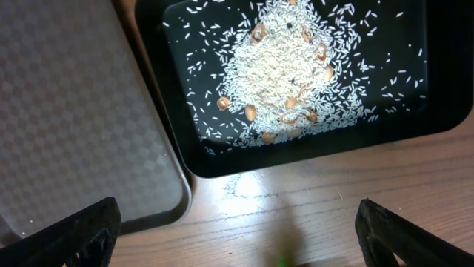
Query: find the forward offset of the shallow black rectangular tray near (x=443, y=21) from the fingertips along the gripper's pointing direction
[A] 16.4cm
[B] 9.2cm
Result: A
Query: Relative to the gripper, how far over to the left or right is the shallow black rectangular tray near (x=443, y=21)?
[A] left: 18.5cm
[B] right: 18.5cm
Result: B
